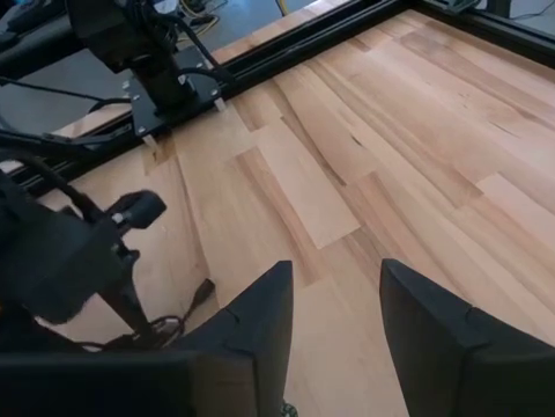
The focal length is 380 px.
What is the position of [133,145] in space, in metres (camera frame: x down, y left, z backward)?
(-0.086, 0.195, -0.527)

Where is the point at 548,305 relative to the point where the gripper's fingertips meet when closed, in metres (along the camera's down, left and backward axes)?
(0.041, -0.151, -0.113)

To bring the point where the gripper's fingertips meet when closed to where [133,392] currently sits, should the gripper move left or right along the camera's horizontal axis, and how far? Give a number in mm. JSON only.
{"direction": "left", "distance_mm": 32}

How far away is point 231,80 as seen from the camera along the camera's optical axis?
0.52 meters

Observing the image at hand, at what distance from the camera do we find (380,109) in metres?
0.40

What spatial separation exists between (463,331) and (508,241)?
0.772 ft

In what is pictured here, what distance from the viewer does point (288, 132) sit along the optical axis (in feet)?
1.42

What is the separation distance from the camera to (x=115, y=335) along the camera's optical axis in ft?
1.07

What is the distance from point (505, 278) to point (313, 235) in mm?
148

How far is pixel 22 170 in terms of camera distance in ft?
1.79

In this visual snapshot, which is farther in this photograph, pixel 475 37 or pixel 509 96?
pixel 475 37

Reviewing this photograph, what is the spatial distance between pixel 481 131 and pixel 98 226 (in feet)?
1.06

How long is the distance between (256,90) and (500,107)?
306mm

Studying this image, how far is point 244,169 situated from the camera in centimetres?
41.4

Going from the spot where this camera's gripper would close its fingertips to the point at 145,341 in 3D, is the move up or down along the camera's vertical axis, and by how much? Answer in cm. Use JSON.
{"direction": "down", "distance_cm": 8.5}

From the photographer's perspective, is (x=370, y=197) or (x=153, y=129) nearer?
(x=370, y=197)

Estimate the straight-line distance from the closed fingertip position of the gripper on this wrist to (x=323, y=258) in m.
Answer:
0.20

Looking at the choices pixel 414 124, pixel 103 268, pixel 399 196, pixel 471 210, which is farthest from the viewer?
pixel 414 124

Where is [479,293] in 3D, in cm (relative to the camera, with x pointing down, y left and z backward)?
(5.7, -13.5, -24.0)

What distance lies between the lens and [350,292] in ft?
0.90

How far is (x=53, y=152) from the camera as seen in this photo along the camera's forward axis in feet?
1.64

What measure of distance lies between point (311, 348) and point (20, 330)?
0.572 feet

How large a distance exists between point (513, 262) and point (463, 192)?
7.2 centimetres

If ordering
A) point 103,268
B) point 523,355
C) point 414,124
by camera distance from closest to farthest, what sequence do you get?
point 523,355 < point 103,268 < point 414,124

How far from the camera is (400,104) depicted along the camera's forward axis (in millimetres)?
398

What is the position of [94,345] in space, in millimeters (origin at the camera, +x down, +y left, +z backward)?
(114, 152, -322)

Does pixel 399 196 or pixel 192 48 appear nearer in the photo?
pixel 399 196
